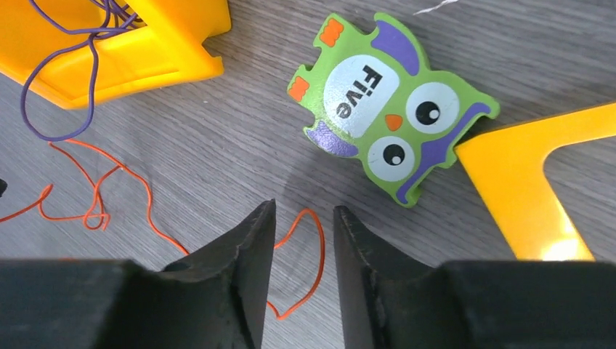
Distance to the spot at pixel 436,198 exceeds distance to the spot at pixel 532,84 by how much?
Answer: 2.2 cm
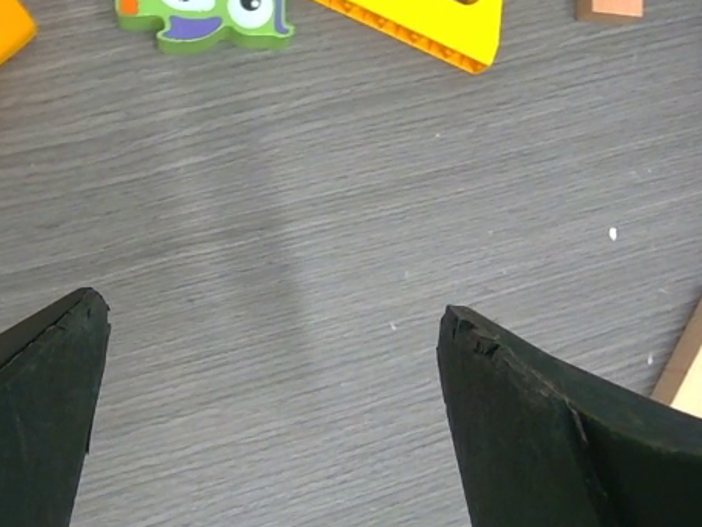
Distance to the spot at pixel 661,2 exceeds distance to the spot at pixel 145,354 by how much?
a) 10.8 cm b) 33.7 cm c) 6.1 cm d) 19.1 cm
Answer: c
